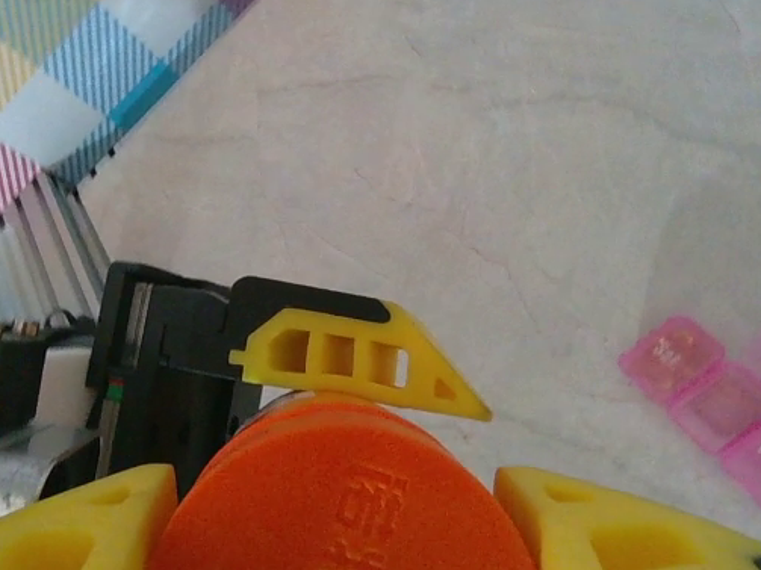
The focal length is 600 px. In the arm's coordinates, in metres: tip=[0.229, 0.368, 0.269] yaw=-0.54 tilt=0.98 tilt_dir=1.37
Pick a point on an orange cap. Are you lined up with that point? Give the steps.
Orange cap: at (344, 560)
Spot straight below the gripper: (308, 499)
Offset right in the picture ≈ 0.013 m
Offset up in the picture ≈ -0.008 m
Picture right, in the arm's axes = (cos(yaw), sin(yaw)) = (cos(-0.54), sin(-0.54)) = (0.858, -0.514)
Picture up, in the arm's axes = (-sin(yaw), cos(yaw)) = (0.514, 0.858)
Move = offset right × picture right + offset up × picture up = 0.013 × (0.858, -0.514) + (-0.008) × (0.514, 0.858) = (0.007, -0.014) m
Target = tip + move = (0.229, 0.368) + (0.007, -0.014) = (0.236, 0.354) m
Distance to move = √(0.007² + (-0.014)²) = 0.016 m
Lined up (within 0.02 m)? 0.016 < 0.02, so yes
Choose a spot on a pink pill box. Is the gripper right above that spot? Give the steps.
Pink pill box: at (722, 412)
Spot straight below the gripper: (308, 499)
Offset right in the picture ≈ 0.091 m
Offset up in the picture ≈ 0.049 m
Picture right, in the arm's axes = (cos(yaw), sin(yaw)) = (cos(-0.54), sin(-0.54)) = (0.858, -0.514)
Picture up, in the arm's axes = (-sin(yaw), cos(yaw)) = (0.514, 0.858)
Move = offset right × picture right + offset up × picture up = 0.091 × (0.858, -0.514) + 0.049 × (0.514, 0.858) = (0.103, -0.005) m
Target = tip + move = (0.229, 0.368) + (0.103, -0.005) = (0.332, 0.363) m
Distance to move = √(0.103² + (-0.005)²) = 0.103 m
Lined up (within 0.02 m)? 0.103 ≥ 0.02, so no
